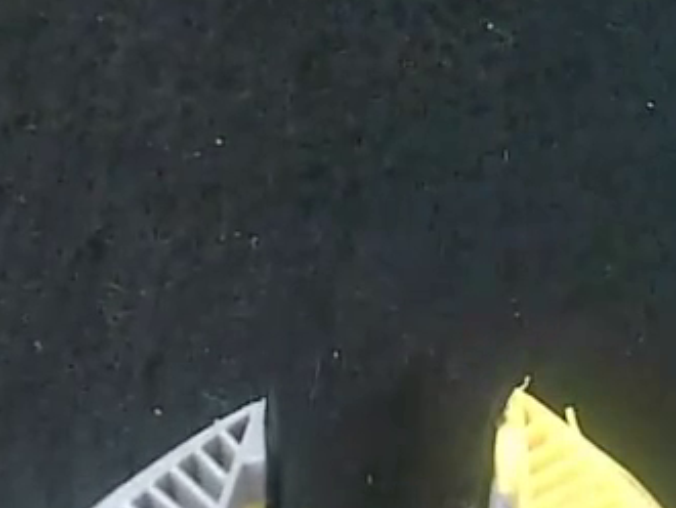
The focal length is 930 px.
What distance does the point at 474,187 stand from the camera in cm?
16.5

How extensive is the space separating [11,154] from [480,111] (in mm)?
84

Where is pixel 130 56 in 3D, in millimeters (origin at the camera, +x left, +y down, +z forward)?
(38, -36, 175)

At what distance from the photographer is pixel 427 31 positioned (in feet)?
0.57

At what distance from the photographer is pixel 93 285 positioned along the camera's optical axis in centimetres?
16.2

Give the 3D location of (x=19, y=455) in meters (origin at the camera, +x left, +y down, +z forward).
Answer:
(0.052, 0.033, 0.154)

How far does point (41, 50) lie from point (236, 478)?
0.10m

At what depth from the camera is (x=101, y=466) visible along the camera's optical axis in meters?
0.15

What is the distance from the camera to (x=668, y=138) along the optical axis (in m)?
0.17

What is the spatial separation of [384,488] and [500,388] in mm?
26

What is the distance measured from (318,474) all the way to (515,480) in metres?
0.05

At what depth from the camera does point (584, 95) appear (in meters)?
0.17

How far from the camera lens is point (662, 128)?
168 mm

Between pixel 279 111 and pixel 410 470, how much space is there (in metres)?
0.07

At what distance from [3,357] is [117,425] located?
23mm

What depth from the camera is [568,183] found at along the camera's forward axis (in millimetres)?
165

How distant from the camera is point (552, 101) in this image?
0.557 ft

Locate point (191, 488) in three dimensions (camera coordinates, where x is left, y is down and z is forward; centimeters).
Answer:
(1.7, 2.8, 10.9)
